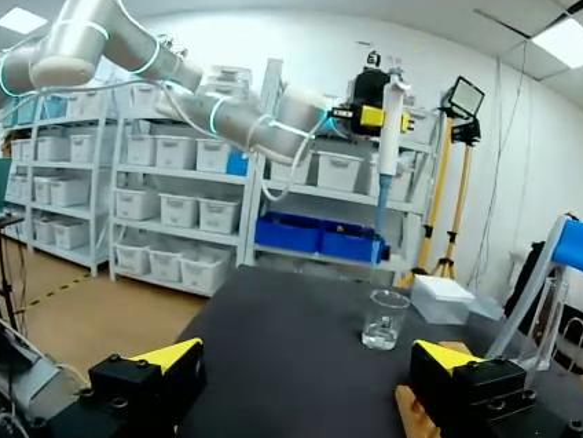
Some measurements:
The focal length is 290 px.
camera depth of the spot at [255, 252]	2.15 m
measured depth of the spot at [425, 33]	2.11 m
distant one of the spot at [238, 11], the spot at [393, 424]	The spot at [238, 11]
3D distance between the spot at [425, 33] and the spot at [241, 259]	2.58 m
the spot at [263, 322] camera depth	0.46 m
the spot at [241, 259] depth (from camera)	1.99 m
the spot at [241, 72] depth estimate	1.90 m
